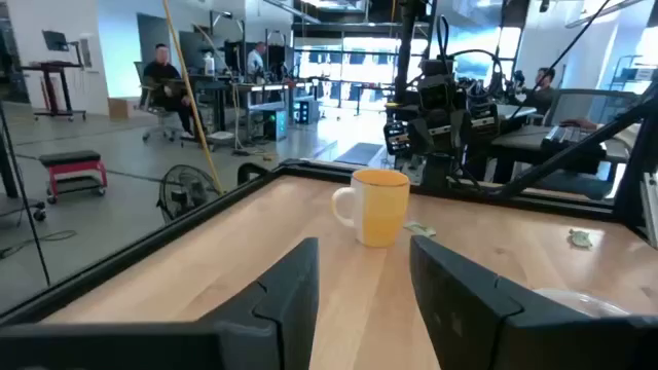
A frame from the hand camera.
Say how far the spot at pixel (564,337) is from the spot at pixel (342,322).
Options: 32.4 centimetres | 21.9 centimetres | 14.8 centimetres
32.4 centimetres
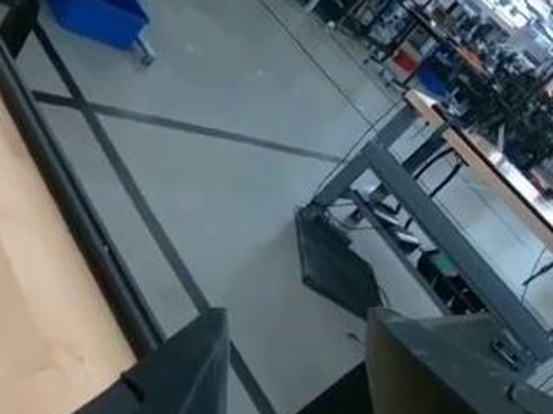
Say how far the spot at pixel (167,213) is from the spot at pixel (118,4).
Options: 126.1 centimetres | 75.9 centimetres | 209.6 centimetres
126.1 centimetres
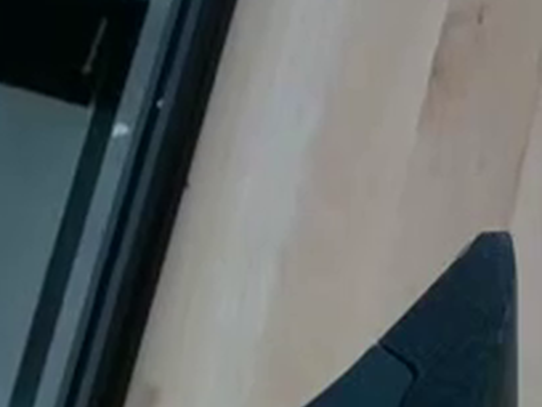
Say how far the spot at pixel (325,272) is from the spot at pixel (187,344).
Options: 4.6 centimetres | 7.4 centimetres
7.4 centimetres
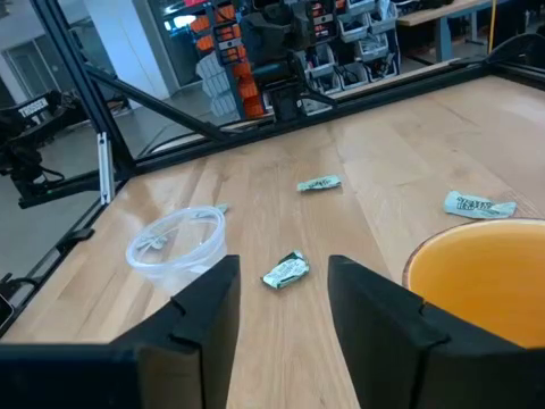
Say how far the spot at pixel (114,211) is from the spot at pixel (447,276).
Options: 57.1 centimetres | 22.1 centimetres | 91.8 centimetres | 35.5 centimetres
57.1 centimetres
